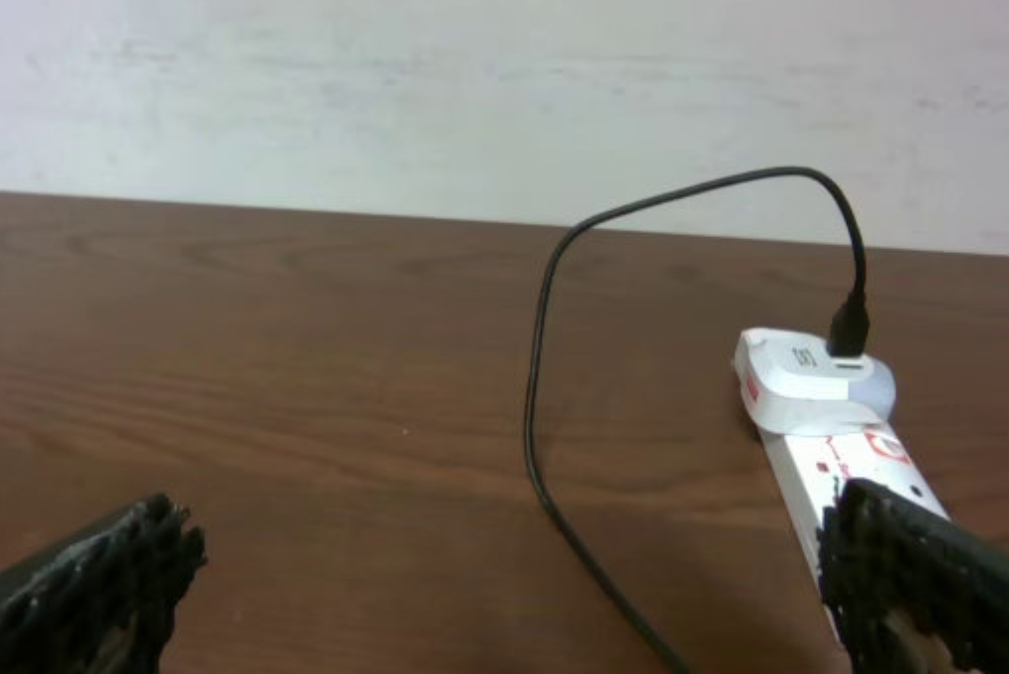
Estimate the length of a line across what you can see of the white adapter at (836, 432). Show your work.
True size ~ 6.6 cm
Endpoints: (768, 459), (890, 411)
Size in the image = sqrt((890 - 768)**2 + (459 - 411)**2) = 131 px
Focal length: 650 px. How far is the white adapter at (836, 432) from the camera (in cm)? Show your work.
Depth = focal length * true size / size in the image = 650 * 6.6 / 131 = 32.7 cm
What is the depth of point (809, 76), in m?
0.525
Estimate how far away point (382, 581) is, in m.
0.283
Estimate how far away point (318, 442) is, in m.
0.359
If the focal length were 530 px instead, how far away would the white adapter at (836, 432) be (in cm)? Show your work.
Depth = focal length * true size / size in the image = 530 * 6.6 / 131 = 26.7 cm
